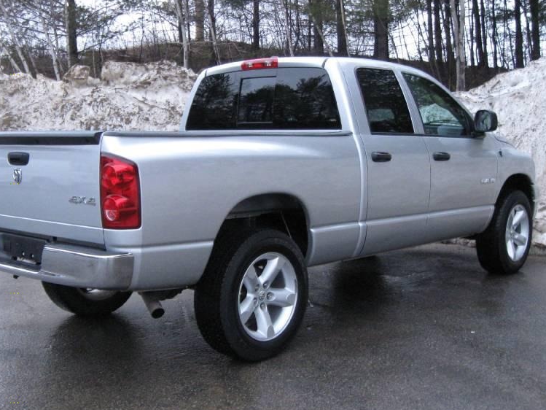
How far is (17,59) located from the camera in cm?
1821

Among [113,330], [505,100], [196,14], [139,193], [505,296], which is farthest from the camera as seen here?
[196,14]

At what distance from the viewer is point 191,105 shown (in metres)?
5.75

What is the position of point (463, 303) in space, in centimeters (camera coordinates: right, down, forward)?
(161, 84, 571)

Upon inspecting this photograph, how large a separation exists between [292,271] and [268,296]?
0.24 meters

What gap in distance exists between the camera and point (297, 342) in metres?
4.71

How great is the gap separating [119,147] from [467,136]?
144 inches

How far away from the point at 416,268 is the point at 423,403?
140 inches

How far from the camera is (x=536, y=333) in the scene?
492cm

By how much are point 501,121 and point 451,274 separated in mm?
5286

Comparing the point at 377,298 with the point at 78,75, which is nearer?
the point at 377,298

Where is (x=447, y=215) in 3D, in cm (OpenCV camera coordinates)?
(149, 9, 578)

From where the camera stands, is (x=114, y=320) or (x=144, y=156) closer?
(x=144, y=156)

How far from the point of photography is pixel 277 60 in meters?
5.15

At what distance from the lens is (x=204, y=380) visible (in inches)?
158

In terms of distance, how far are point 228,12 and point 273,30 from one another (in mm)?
1412

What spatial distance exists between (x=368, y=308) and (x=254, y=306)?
66.8 inches

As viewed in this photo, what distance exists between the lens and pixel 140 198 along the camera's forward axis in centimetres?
348

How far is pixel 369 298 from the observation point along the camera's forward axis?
19.5ft

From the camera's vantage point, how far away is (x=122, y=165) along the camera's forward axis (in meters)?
3.47

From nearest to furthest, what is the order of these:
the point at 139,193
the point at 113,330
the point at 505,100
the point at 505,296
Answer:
the point at 139,193 → the point at 113,330 → the point at 505,296 → the point at 505,100

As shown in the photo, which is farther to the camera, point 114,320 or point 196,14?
point 196,14

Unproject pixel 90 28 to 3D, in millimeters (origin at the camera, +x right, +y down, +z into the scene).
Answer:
(-5068, -4897, 18166)
